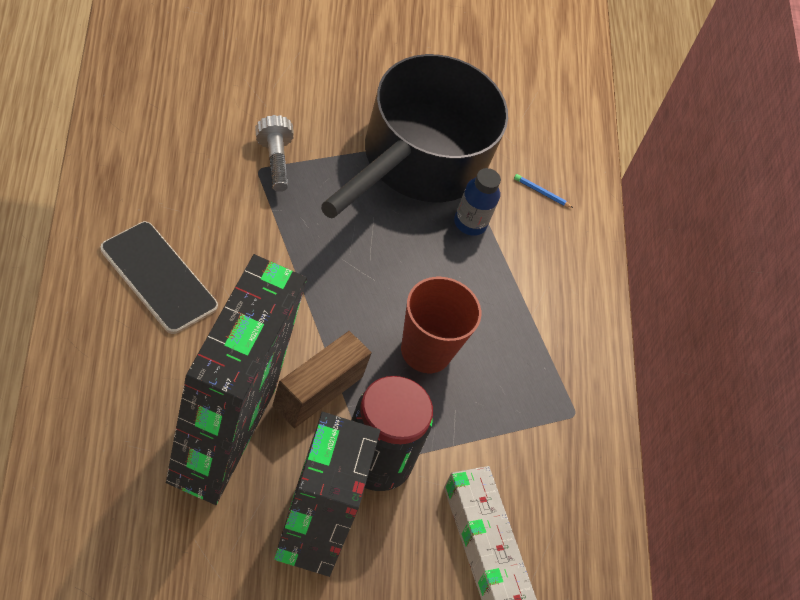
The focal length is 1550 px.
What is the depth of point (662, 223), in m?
2.561
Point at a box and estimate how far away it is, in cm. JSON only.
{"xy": [234, 378], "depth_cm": 151.6}
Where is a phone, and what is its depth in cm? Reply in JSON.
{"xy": [159, 277], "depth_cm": 183.2}
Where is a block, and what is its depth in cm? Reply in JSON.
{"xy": [321, 379], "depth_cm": 174.2}
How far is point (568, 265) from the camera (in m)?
1.981
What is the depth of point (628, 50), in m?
3.336
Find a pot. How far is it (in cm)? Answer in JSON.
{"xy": [433, 122], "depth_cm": 206.2}
